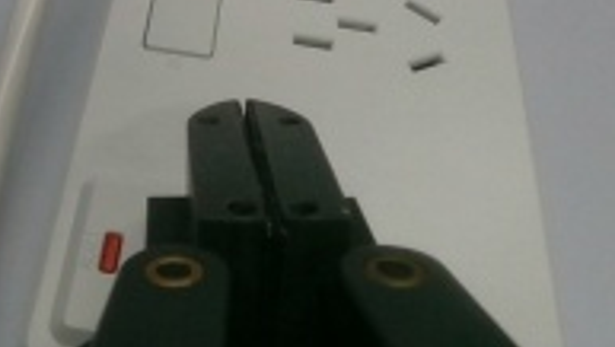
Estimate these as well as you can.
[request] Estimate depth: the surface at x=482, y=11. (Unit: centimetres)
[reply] 15.6 centimetres
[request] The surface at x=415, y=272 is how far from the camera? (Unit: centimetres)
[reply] 7.6 centimetres
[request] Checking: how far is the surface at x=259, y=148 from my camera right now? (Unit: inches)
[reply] 3.7 inches
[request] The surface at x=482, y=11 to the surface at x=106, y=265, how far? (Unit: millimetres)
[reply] 98 millimetres
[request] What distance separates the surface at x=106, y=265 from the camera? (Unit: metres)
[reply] 0.107 metres
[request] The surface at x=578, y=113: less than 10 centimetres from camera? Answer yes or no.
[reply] no
